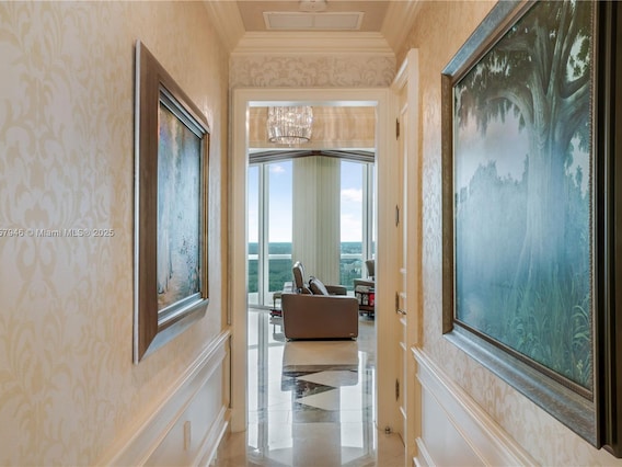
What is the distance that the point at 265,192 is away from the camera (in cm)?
866

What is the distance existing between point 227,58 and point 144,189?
5.97 feet

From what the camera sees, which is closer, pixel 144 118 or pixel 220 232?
pixel 144 118

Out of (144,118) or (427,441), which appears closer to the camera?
(144,118)

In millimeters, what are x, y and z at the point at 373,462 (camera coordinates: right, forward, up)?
(374, 2709, -1354)

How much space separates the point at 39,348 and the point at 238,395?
235cm

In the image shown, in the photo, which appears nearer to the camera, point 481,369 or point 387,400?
point 481,369

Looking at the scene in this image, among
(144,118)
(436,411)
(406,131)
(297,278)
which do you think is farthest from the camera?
(297,278)

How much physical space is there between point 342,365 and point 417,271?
2692 millimetres

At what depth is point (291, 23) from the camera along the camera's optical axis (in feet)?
9.34

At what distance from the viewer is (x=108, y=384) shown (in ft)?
4.12

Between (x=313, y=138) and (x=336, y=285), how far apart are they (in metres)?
3.69

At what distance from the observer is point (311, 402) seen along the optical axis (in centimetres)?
372

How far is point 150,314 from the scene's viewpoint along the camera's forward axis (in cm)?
152

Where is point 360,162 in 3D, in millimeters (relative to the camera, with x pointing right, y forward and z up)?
(941, 8617, 1331)

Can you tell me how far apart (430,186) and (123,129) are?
1371 millimetres

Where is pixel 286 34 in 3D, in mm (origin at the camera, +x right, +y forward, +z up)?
(-159, 2982, 1291)

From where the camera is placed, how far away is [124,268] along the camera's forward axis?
1.38m

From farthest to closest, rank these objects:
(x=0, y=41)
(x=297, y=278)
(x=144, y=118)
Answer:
(x=297, y=278) > (x=144, y=118) > (x=0, y=41)

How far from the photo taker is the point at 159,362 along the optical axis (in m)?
1.71

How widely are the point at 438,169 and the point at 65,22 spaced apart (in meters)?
1.47

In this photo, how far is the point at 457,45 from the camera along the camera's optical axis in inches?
70.0

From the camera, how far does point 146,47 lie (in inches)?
59.8
